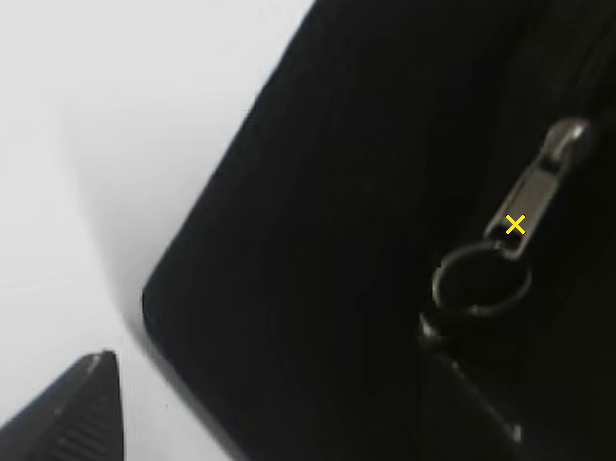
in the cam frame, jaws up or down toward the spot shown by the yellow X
Up.

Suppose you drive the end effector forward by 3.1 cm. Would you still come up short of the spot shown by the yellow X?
yes

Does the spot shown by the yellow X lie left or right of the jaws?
Right for the spot shown by the yellow X.

